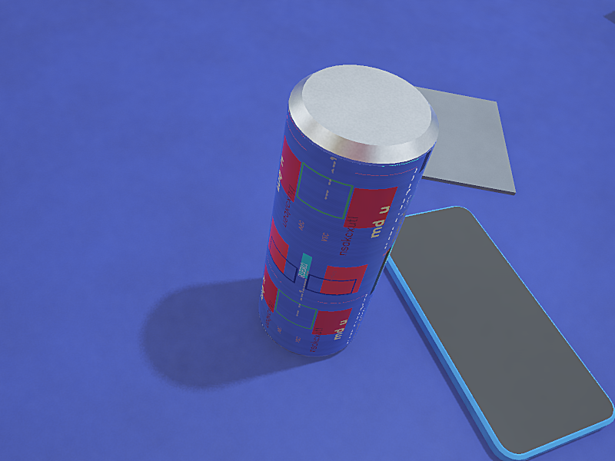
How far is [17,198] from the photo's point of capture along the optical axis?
0.31 meters

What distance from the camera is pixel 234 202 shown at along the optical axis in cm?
33.4

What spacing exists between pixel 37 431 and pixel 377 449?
0.15 metres

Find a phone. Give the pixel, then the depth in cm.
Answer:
(494, 337), 28.7 cm

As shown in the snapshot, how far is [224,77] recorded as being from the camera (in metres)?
0.42

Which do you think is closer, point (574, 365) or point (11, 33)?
point (574, 365)

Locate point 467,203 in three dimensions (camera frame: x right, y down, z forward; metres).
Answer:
(0.105, -0.018, 0.364)

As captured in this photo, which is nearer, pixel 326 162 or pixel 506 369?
pixel 326 162

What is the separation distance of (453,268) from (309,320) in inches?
4.27

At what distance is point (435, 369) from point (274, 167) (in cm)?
16.1

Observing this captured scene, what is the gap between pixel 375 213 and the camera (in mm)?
195

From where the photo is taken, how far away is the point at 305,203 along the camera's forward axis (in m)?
0.20

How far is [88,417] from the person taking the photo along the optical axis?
0.24 metres

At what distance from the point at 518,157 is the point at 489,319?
0.522ft

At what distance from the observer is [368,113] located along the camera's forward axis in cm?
18.6

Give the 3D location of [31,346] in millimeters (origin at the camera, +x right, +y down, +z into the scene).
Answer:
(-127, 53, 256)

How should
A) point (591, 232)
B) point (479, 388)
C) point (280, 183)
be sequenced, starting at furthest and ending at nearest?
1. point (591, 232)
2. point (479, 388)
3. point (280, 183)

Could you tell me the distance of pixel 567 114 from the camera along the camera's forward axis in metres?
0.45
